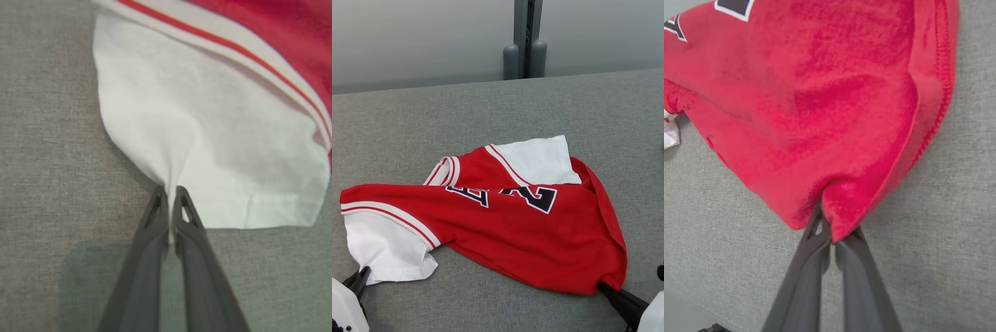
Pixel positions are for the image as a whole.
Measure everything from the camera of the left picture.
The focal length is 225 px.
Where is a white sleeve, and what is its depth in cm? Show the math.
Pixel: (213, 139)
Endpoints: (98, 94), (326, 189)
Size in pixels = sqrt((326 - 98)**2 + (189 - 94)**2) = 247 px
Real size ~ 13.2 cm
Distance from the camera = focal length * real size / size in pixels = 225 * 13.2 / 247 = 12.0 cm
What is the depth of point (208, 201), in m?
0.123
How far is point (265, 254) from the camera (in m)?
0.131
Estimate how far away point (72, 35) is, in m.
0.131
